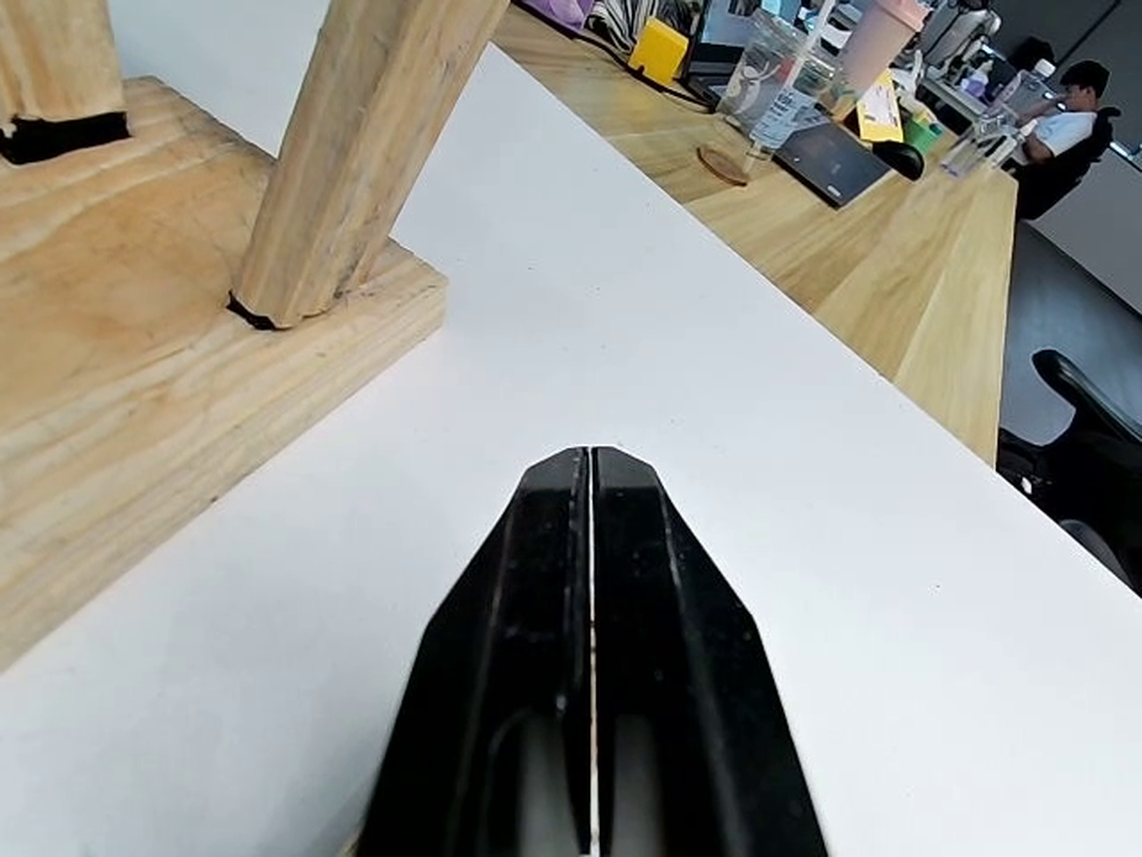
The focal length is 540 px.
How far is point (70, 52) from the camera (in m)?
0.154
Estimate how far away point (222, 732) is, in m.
0.121
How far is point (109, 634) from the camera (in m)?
0.123
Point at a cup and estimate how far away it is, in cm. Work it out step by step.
Location: (768, 102)
Opposite edges: (737, 64), (806, 112)
Apparent size = √((806 - 737)² + (112 - 64)²) = 84 px
Physical size ≈ 8.5 cm
Depth = focal length × physical size / apparent size = 540 × 8.5 / 84 = 54.6 cm
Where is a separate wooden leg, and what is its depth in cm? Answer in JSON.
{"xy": [395, 61], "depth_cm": 11.9}
